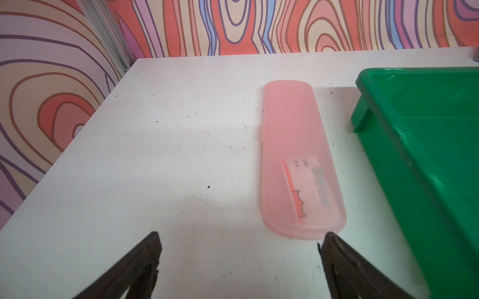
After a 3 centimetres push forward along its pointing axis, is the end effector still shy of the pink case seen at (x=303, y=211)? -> yes
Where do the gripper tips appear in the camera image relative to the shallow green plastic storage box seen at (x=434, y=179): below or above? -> below
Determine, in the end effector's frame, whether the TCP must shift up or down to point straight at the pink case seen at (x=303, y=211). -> down
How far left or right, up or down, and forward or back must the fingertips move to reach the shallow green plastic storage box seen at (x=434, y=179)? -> 13 centimetres to the right, 2 centimetres up, 3 centimetres forward
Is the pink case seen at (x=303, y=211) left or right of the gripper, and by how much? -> 6 centimetres to the right
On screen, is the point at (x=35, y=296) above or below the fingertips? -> below
